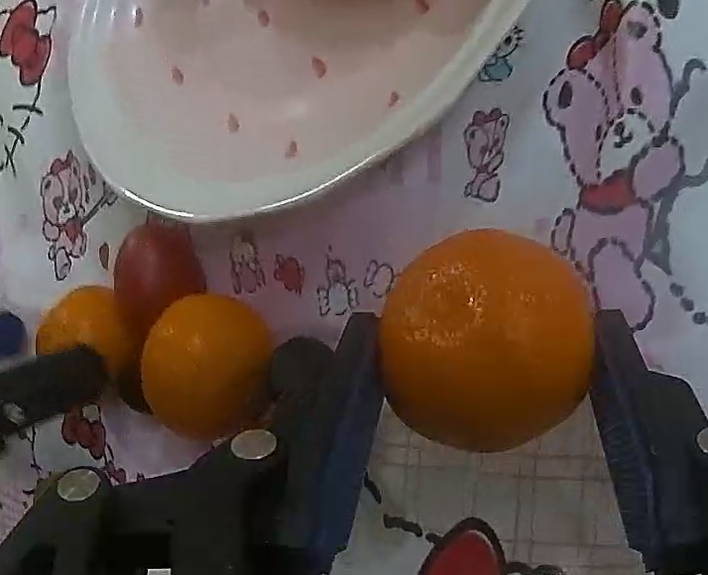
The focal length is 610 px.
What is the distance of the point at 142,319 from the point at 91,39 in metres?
0.119

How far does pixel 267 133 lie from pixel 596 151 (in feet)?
0.355

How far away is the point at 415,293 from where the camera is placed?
110mm

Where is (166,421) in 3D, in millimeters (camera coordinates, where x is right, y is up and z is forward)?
(-57, -41, 174)

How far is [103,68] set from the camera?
0.724 feet

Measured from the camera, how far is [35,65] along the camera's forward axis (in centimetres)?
25.3

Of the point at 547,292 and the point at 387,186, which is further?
the point at 387,186

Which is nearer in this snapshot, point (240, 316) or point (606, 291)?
point (606, 291)

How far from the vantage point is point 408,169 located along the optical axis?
17.1 centimetres

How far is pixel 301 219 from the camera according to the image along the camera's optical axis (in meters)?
0.187

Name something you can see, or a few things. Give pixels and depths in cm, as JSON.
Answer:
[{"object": "plate", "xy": [194, 150], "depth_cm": 20.7}]

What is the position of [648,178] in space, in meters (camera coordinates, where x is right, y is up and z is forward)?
(0.069, 0.024, 0.131)

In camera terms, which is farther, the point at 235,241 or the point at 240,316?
the point at 235,241

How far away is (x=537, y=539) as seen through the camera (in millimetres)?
141

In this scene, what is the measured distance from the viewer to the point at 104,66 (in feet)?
0.725

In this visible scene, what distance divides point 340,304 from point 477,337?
0.272ft

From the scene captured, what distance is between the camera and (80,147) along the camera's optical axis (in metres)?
0.239

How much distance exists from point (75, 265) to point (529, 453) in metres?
0.186
